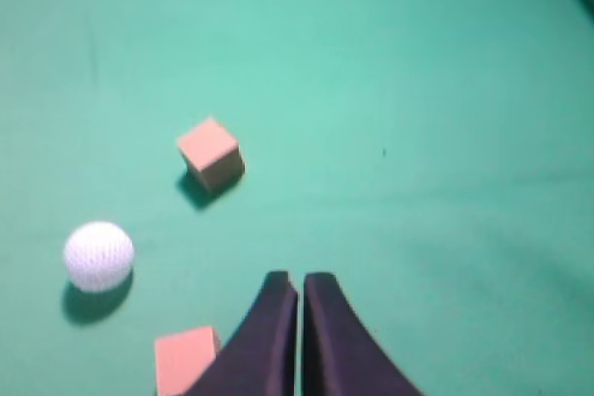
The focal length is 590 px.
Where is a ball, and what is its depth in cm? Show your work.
Pixel: (99, 252)
Edge pixels: (99, 222), (99, 292)
Size in pixels = 292 − 222 = 70 px
True size ≈ 3.9 cm
Distance = focal length × true size ÷ size in pixels = 590 × 3.9 ÷ 70 = 32.9 cm
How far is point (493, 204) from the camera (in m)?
0.365
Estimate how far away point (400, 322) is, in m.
0.327
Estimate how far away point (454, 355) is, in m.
0.314
